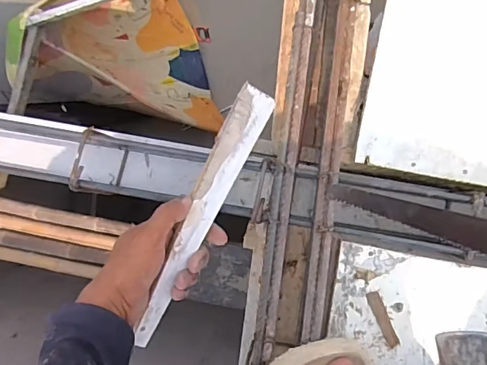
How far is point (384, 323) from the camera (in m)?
0.494
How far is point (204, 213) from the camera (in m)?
0.476
